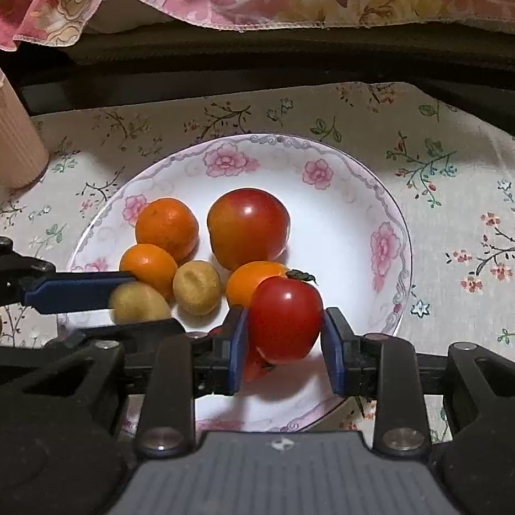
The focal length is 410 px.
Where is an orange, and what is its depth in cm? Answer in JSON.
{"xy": [166, 223], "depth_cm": 21.4}
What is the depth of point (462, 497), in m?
0.040
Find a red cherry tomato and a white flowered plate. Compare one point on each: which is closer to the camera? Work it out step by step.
Red cherry tomato: pixel (285, 307), depth ≈ 13.7 cm
White flowered plate: pixel (349, 237), depth ≈ 21.1 cm
Comparison: 13.7 < 21.1
Closer to the camera: red cherry tomato
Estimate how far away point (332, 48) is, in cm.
25.5
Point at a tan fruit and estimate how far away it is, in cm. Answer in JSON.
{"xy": [135, 300], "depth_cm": 16.9}
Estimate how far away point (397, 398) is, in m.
0.070
